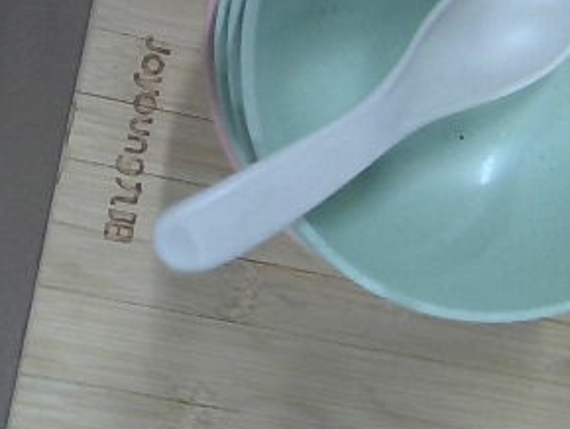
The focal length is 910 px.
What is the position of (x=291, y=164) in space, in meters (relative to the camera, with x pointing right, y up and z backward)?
(0.001, 0.012, -0.210)

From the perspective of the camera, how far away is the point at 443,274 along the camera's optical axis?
256 mm

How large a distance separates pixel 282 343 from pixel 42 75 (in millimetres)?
126

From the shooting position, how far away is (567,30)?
27.0 centimetres

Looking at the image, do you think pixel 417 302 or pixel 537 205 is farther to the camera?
pixel 537 205

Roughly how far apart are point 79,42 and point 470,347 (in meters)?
0.178

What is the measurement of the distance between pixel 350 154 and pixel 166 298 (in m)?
0.119

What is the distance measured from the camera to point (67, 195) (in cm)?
30.4

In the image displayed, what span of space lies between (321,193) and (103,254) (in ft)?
0.389

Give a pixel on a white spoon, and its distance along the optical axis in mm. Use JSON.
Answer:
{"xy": [388, 107], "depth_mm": 231}

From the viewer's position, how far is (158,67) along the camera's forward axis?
1.002 ft

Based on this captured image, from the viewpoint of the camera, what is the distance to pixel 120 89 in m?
0.303

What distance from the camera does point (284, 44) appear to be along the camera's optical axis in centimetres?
24.4

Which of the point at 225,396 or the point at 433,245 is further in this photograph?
the point at 225,396

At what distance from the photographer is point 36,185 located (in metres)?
0.308

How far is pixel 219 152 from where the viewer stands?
314mm

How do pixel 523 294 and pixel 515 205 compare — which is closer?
pixel 523 294

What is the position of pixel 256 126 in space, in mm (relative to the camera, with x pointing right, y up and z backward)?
(-7, 20, -212)
